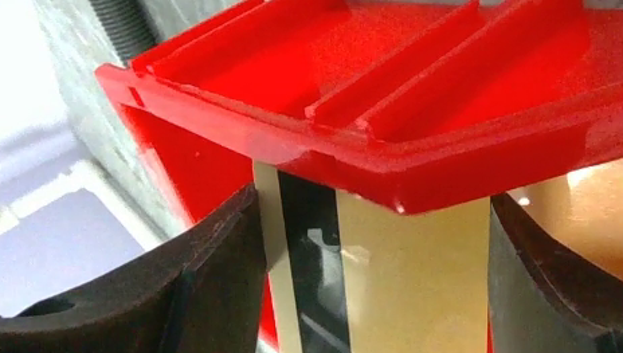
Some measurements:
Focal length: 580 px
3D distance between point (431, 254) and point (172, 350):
72 mm
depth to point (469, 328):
147 mm
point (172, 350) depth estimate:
83 mm
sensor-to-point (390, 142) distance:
98 mm
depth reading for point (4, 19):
615 mm
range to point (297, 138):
109 mm
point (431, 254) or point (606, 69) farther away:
point (431, 254)
